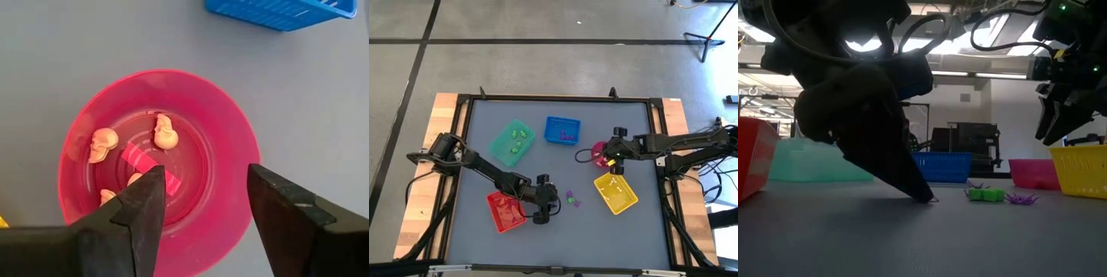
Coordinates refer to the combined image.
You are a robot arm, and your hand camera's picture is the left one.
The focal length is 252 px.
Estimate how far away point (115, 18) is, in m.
0.179
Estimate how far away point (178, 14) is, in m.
0.197
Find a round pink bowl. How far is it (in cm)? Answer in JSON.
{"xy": [191, 115], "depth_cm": 18.2}
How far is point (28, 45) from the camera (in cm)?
15.8
